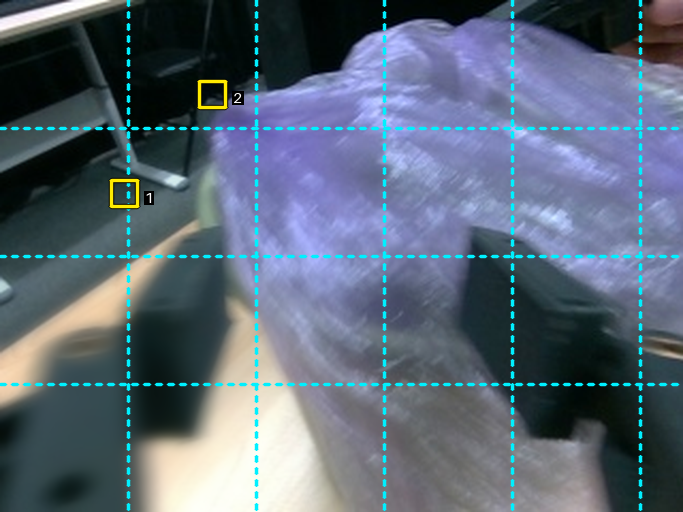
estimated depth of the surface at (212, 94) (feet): 8.0
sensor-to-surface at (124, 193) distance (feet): 6.3
